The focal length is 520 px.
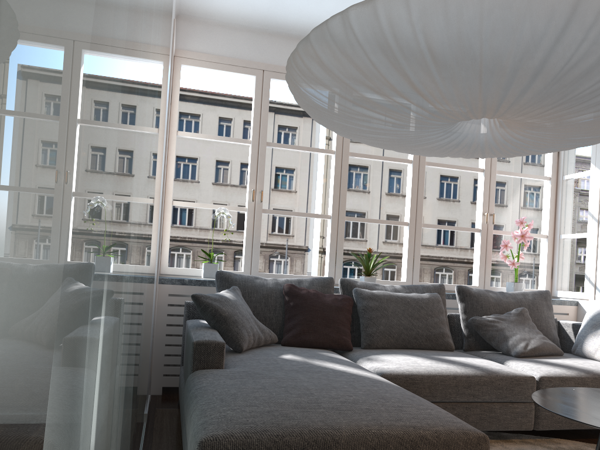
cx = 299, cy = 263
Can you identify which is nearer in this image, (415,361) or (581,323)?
(415,361)

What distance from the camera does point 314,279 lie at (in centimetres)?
358

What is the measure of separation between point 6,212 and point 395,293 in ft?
11.3

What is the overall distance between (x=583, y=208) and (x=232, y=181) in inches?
1457

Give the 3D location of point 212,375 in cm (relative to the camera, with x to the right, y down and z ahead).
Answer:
(-38, 48, 223)

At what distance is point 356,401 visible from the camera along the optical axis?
1903 millimetres

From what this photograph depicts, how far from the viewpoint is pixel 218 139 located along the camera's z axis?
4.00 m

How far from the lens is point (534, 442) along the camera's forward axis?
298 cm

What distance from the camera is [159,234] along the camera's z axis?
3401 millimetres

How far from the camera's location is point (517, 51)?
133cm

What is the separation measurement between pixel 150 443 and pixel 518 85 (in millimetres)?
2263

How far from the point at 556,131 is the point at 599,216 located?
2.90 metres

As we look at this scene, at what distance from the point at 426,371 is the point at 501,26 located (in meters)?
1.91

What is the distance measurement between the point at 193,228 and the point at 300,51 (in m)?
59.4

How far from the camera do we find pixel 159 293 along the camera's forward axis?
3573 millimetres

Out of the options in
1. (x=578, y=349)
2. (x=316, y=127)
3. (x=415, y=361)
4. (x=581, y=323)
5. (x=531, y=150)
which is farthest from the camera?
(x=316, y=127)

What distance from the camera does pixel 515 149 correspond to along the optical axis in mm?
2076

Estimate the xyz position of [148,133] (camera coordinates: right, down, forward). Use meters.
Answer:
(-0.41, -0.35, 1.39)

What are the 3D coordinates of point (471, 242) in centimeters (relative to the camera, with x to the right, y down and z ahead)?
(1696, -214, 5109)

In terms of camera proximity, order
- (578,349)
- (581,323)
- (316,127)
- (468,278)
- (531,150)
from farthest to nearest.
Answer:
1. (316,127)
2. (468,278)
3. (581,323)
4. (578,349)
5. (531,150)

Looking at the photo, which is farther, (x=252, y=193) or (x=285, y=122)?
(x=285, y=122)

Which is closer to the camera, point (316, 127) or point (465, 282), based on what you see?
point (465, 282)

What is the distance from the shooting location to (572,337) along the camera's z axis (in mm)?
3928
